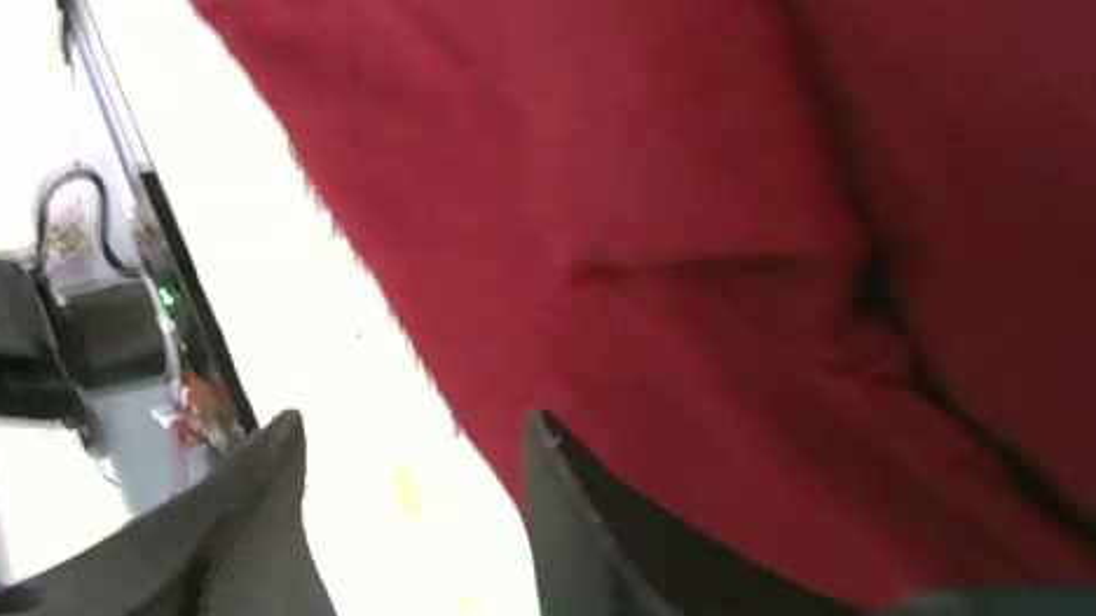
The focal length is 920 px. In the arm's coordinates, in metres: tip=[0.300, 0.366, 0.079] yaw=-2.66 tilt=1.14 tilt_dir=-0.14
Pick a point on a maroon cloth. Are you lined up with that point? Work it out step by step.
Maroon cloth: pixel (647, 45)
Where the gripper would land if lowered straight down: (632, 373)
Error right in the image ≈ 0.005 m
Error up in the image ≈ 0.059 m
Image right, in the arm's axes = (cos(yaw), sin(yaw)) = (cos(-2.66), sin(-2.66)) = (-0.886, -0.463)
Image up, in the arm's axes = (-sin(yaw), cos(yaw)) = (0.463, -0.886)
Move = error right × image right + error up × image up = 0.005 × (-0.886, -0.463) + 0.059 × (0.463, -0.886) = (0.023, -0.055) m
Target = tip + move = (0.300, 0.366) + (0.023, -0.055) = (0.323, 0.311) m
Length of the move = √(0.023² + (-0.055)²) = 0.060 m
Lined up (within 0.02 m)? 0.060 ≥ 0.02, so no
